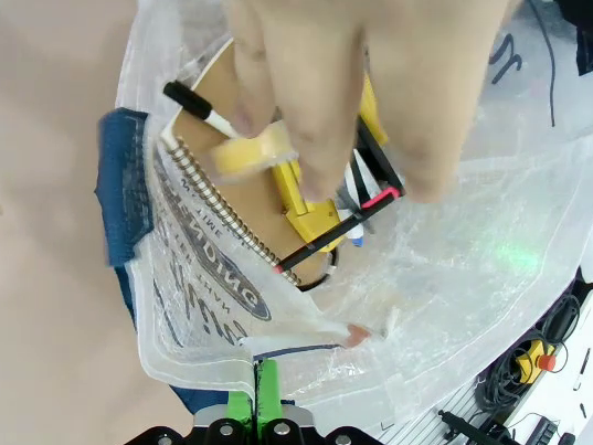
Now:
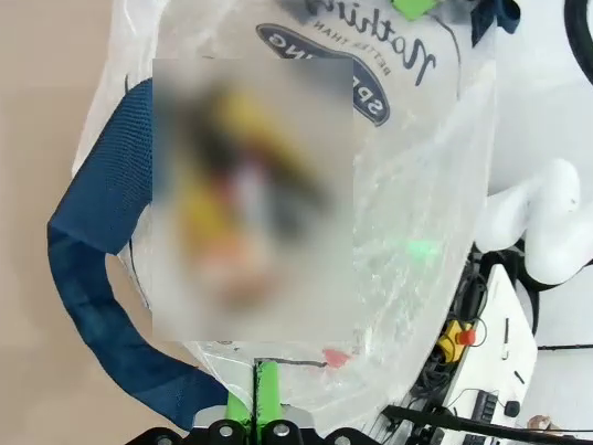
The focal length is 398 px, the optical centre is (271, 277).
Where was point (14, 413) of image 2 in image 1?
[70, 368]
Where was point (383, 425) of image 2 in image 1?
[442, 432]
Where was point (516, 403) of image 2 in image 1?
[572, 436]
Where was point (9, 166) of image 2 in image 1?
[98, 111]
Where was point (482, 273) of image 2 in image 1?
[577, 295]
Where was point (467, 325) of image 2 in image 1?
[550, 347]
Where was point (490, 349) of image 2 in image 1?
[565, 377]
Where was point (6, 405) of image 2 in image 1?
[62, 359]
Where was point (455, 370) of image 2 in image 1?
[526, 392]
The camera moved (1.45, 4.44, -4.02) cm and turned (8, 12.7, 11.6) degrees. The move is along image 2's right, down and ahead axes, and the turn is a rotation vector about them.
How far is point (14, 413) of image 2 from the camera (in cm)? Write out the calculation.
Match in image 1: (70, 368)
Lens distortion: too large to triangulate
Depth by eye: about 32.7 cm
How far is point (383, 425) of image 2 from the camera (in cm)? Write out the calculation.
Match in image 1: (442, 432)
Lens distortion: too large to triangulate
Depth by eye: about 84.6 cm
